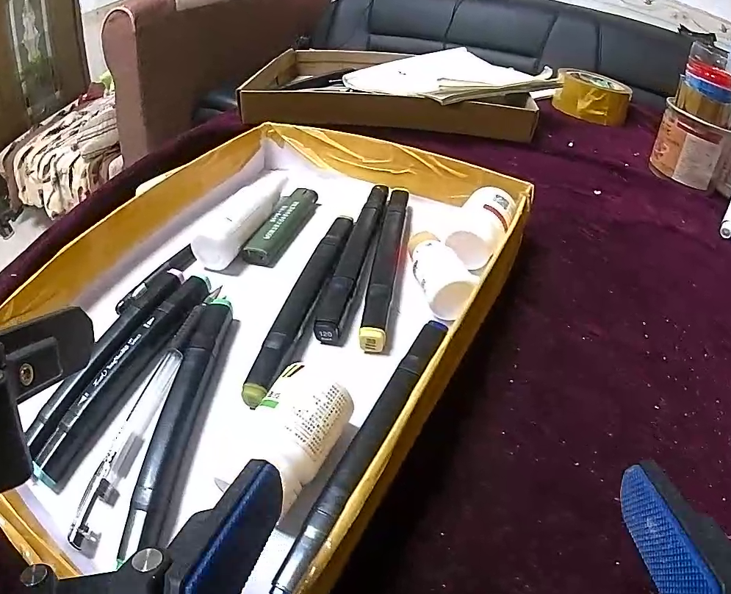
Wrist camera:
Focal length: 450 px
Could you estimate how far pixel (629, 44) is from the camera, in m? 1.116
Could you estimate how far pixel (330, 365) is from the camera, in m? 0.219
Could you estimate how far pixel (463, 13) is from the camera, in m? 1.294
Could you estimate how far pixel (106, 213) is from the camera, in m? 0.329
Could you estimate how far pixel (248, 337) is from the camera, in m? 0.232
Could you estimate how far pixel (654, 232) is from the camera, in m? 0.312
